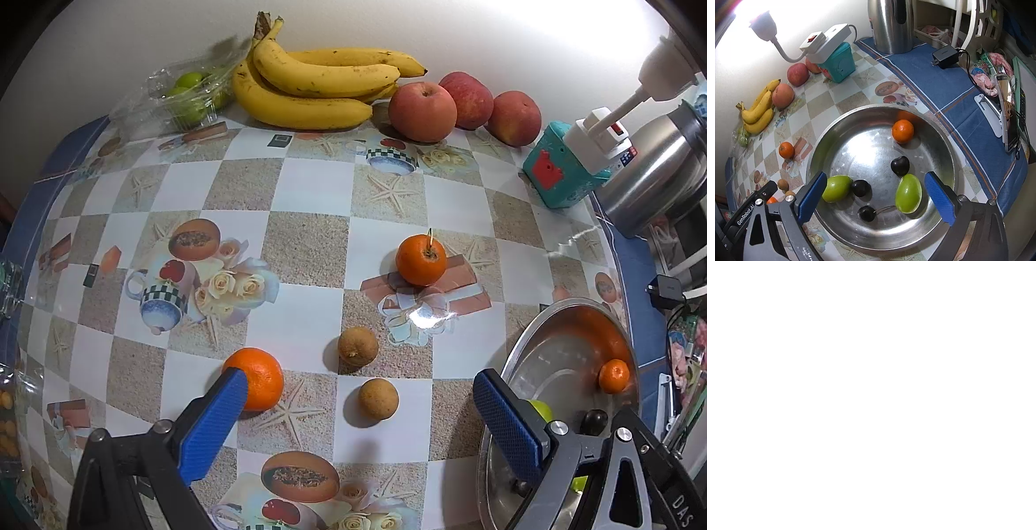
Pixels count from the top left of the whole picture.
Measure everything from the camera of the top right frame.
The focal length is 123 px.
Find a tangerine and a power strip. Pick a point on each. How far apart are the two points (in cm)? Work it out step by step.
Tangerine: at (902, 131), depth ≈ 17.5 cm
Power strip: at (828, 41), depth ≈ 17.0 cm
Offset in the image plane ≈ 21.9 cm
Depth offset = 17.5 - 17.0 = 0.5 cm
Distance = √(offset in the image plane² + depth offset²) = √(21.9² + 0.5²) = 21.9 cm
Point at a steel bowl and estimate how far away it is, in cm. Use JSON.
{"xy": [881, 105], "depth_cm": 19.4}
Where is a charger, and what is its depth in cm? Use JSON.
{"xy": [944, 56], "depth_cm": 21.8}
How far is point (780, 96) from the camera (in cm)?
24.4
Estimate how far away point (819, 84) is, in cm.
28.9
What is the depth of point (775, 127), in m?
0.27
